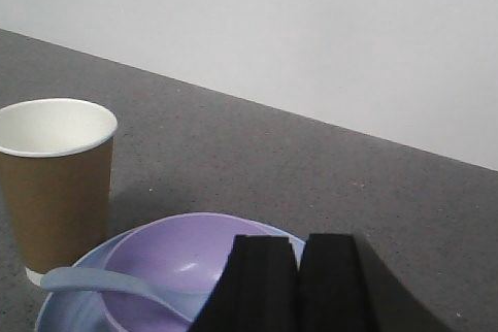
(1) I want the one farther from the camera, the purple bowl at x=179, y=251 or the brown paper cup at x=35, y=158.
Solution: the purple bowl
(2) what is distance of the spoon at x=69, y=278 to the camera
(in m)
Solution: 0.309m
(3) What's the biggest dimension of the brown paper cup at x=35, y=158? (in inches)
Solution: 4.9in
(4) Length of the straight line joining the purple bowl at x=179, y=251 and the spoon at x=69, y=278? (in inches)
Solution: 4.1in
